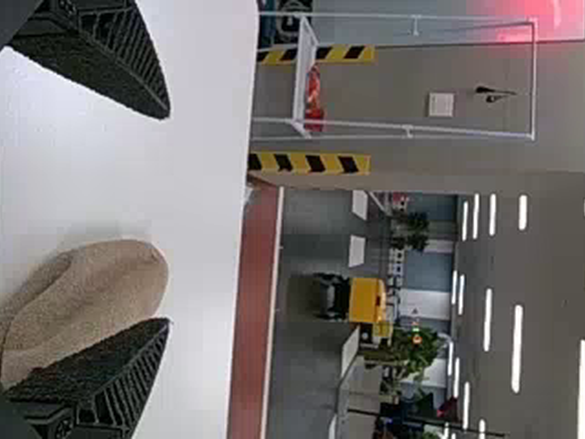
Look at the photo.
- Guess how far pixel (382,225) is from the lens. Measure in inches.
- Maybe 442.6 in.
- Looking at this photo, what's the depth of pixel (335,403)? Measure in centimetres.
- It's 598.9 cm away.
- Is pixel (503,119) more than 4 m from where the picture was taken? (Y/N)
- N
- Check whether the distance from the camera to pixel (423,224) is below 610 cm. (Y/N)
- N
